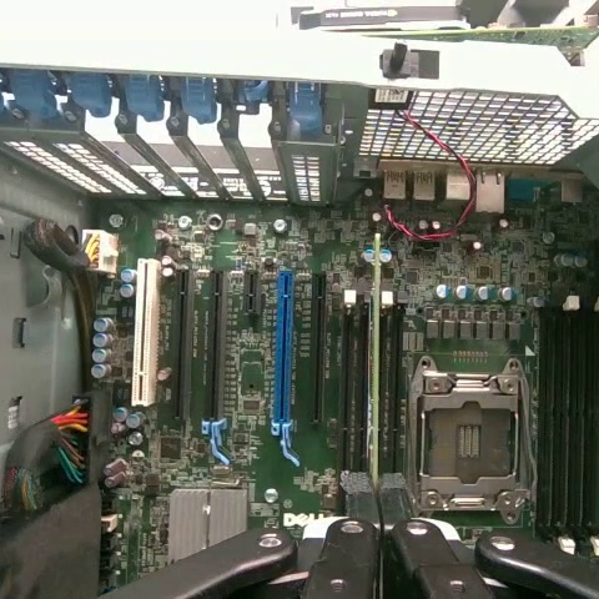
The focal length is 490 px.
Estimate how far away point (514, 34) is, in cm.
25.5
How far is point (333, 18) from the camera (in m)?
0.252
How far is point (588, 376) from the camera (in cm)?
31.1
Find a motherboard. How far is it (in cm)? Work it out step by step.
Pixel: (260, 325)
Edges: (111, 394), (540, 372)
Apparent size = √((540 − 111)² + (394 − 372)²) = 430 px
Real size ≈ 26.5 cm
Distance from the camera = focal length × real size ÷ apparent size = 490 × 26.5 ÷ 430 = 30.2 cm
